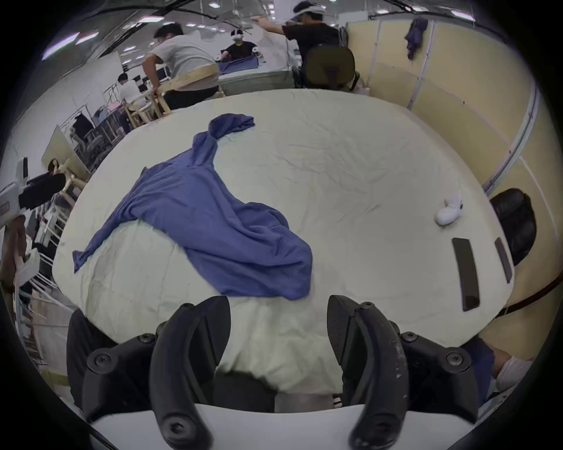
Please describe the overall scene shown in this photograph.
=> A robot with two dark grippers faces a pale, cloth-covered table on which a blue garment is spread out. Two dark, flat rectangular objects and a small white object lie towards the right side of the table. Several people are in the background of a large indoor workspace with bright ceiling lights.
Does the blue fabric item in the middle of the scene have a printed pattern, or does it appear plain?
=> It appears plain, with visible creases and folds.
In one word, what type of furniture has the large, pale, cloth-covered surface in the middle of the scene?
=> Table
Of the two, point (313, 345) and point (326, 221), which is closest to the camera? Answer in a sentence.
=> That's point (313, 345).
